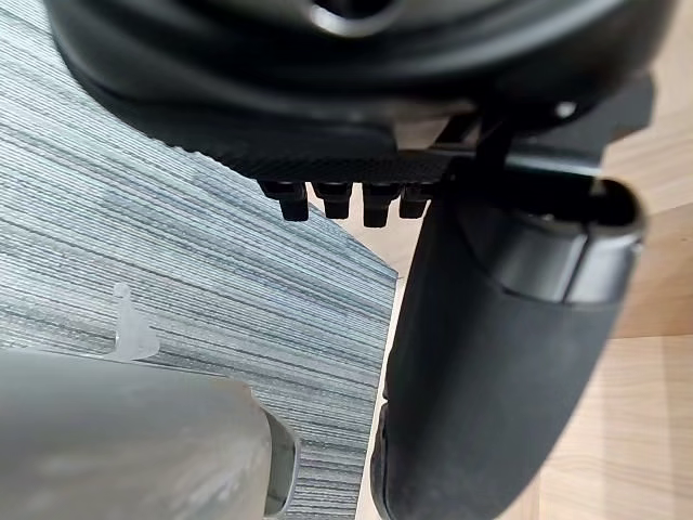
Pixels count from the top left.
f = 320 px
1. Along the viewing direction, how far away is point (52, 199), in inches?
14.1 inches.
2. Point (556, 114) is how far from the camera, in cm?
4.9 centimetres.
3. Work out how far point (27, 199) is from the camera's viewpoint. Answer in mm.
345 millimetres.
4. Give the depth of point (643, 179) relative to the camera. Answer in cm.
27.0 centimetres.
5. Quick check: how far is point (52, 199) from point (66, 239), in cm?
4.7 centimetres.
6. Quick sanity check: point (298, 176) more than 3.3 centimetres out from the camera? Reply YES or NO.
YES.
